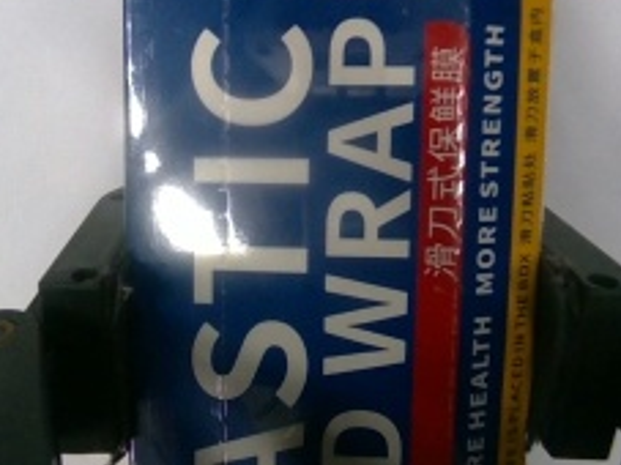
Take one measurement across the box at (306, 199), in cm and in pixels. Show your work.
Physical size ~ 4.7 cm
Edge pixels: (127, 199), (540, 199)
Apparent size = 540 - 127 = 413 px
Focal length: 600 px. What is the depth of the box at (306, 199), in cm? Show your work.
Depth = focal length * physical size / apparent size = 600 * 4.7 / 413 = 6.8 cm
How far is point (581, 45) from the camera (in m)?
0.154
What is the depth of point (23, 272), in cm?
15.6
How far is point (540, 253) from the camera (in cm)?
7.0
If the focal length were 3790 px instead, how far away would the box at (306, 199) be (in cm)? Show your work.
Depth = focal length * physical size / apparent size = 3790 * 4.7 / 413 = 43.1 cm
